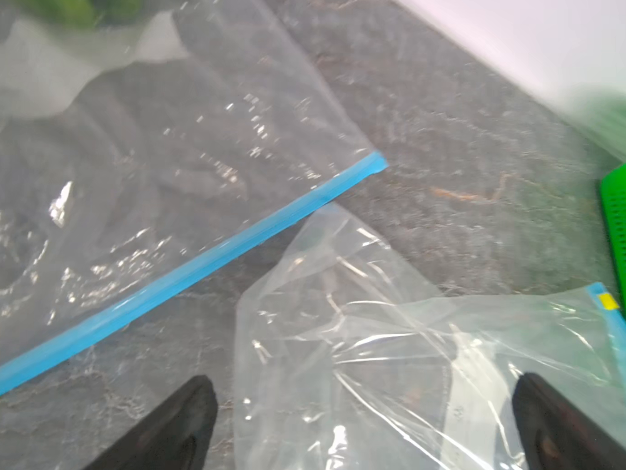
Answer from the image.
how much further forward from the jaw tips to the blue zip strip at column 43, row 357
4 centimeters.
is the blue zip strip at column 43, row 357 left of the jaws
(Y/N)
Y.
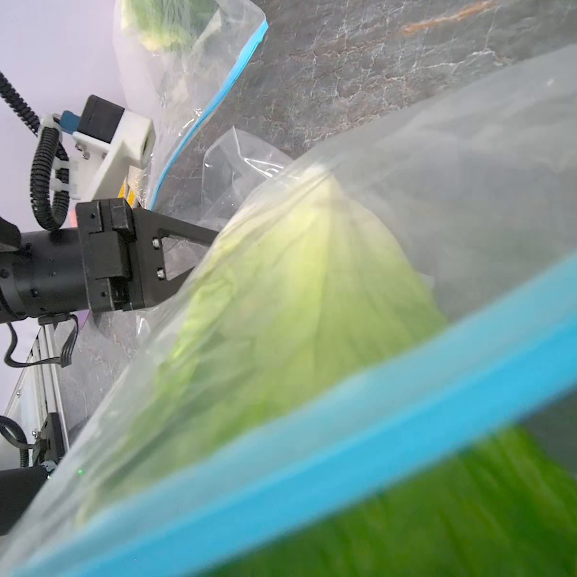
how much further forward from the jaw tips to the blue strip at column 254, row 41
23 centimeters.
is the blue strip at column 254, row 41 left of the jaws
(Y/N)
Y.
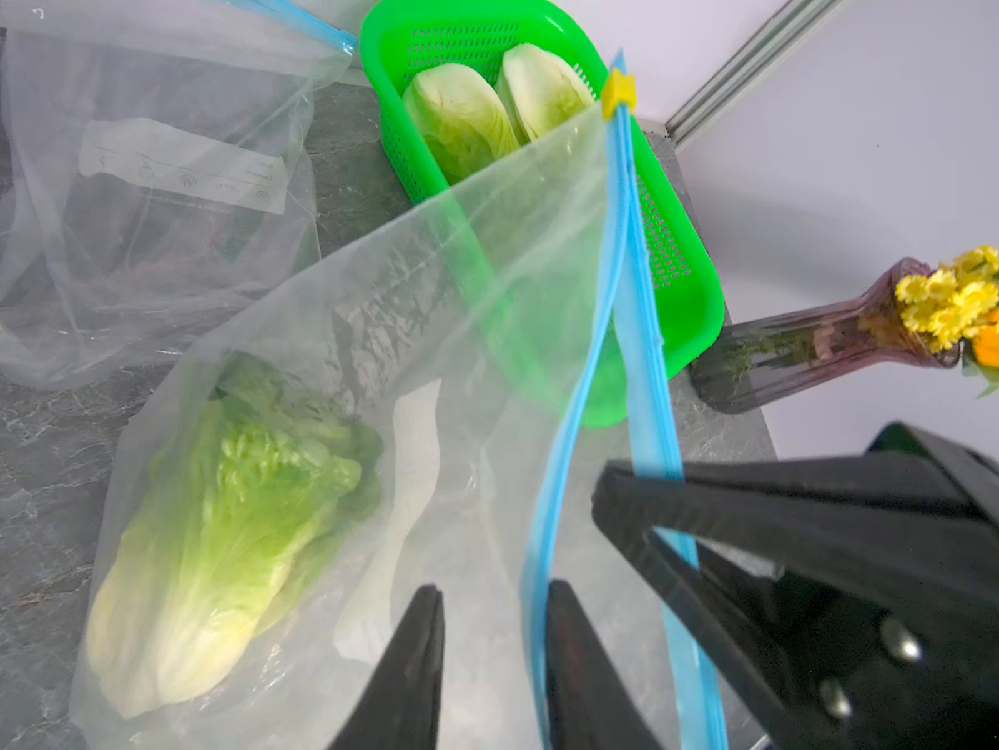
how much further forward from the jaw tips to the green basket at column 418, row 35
39 centimeters.
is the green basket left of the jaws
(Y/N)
Y.
